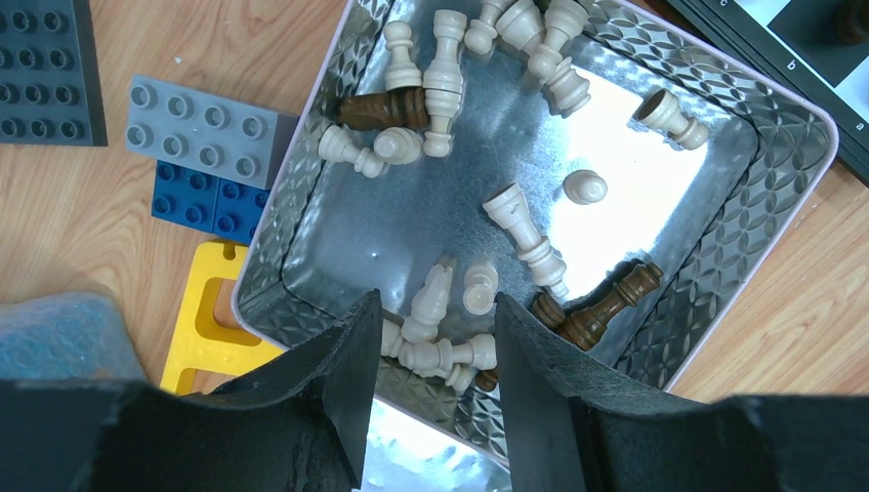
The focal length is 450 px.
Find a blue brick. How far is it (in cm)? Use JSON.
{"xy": [185, 189], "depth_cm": 20.4}
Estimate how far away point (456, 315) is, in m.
0.221
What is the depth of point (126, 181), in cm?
23.0
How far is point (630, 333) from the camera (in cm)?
21.3
